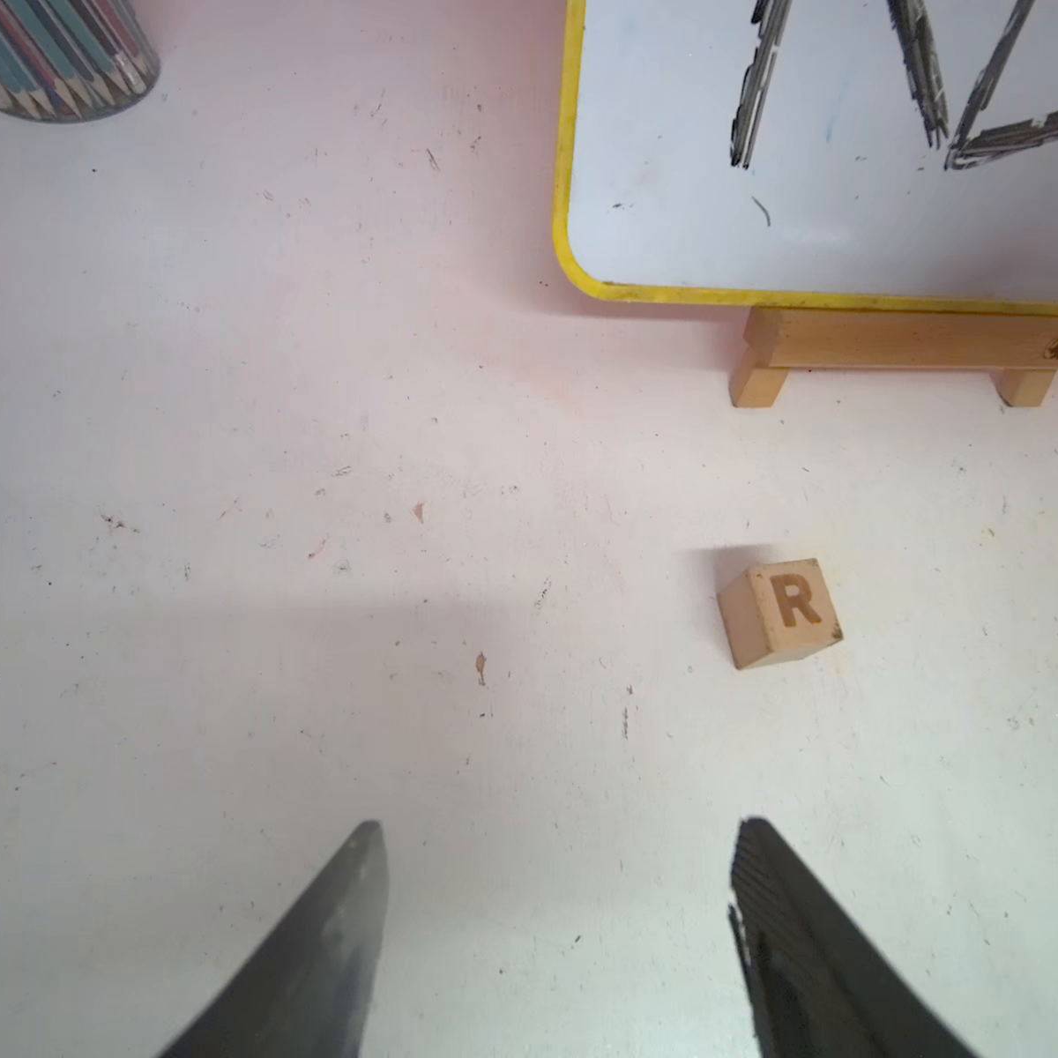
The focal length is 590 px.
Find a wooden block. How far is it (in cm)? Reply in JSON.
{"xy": [778, 607], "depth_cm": 20.8}
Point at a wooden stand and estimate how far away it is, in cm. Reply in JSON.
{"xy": [1025, 346], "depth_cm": 25.0}
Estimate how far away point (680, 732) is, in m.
0.214
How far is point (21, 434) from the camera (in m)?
0.218
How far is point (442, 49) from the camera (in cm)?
35.2
